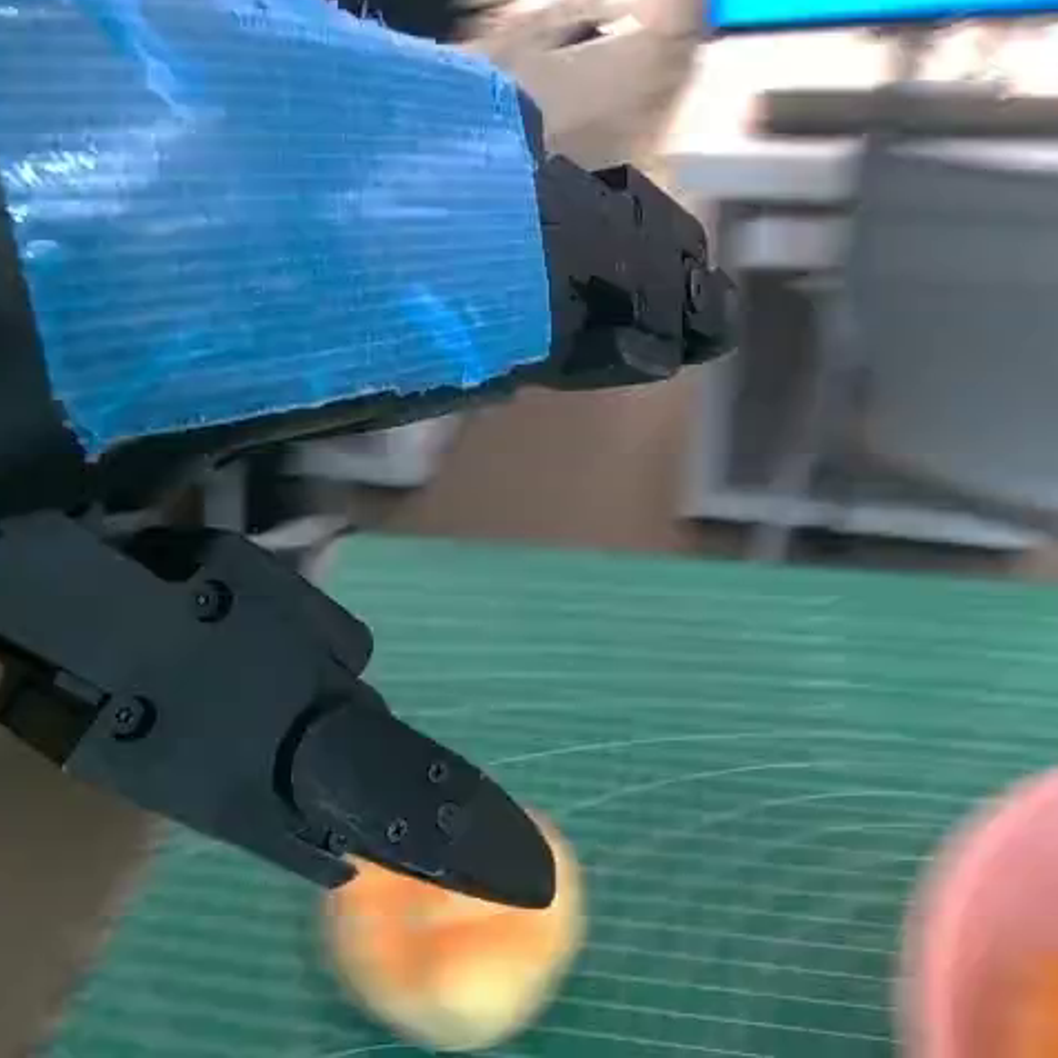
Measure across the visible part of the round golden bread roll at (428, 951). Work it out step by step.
Actual size ≈ 7.9 cm
Opposite edges: (339, 974), (580, 914)
Size in the image = √((580 − 339)² + (974 − 914)²) = 248 px
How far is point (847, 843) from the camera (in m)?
0.330
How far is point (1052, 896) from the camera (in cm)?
24.9
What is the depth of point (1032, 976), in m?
0.242
